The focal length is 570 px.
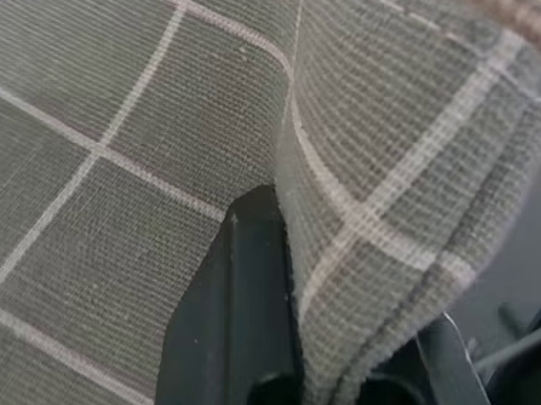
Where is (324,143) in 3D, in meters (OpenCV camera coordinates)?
(0.006, -0.007, 0.065)

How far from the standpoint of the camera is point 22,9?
0.110 m

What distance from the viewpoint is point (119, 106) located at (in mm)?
105

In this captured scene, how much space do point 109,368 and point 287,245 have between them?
4.1cm

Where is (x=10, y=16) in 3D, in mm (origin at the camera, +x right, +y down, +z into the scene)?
(-53, -38, 110)

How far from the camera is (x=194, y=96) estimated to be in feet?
0.338

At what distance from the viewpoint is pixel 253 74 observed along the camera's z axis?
10.1 centimetres

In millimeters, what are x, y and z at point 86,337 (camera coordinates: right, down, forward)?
(-31, 22, 94)

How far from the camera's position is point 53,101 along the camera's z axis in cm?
10.7

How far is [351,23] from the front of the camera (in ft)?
0.213

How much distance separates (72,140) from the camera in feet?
0.344

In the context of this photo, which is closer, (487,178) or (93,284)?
(487,178)

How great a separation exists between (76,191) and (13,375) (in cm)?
3.3

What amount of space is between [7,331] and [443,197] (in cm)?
7.6

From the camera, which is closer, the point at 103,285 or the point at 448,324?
the point at 448,324

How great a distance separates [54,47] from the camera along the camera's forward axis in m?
0.108

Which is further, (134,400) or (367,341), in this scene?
(134,400)

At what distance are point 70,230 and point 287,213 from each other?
0.155ft

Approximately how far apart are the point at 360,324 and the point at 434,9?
0.113ft

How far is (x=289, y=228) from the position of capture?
70 mm
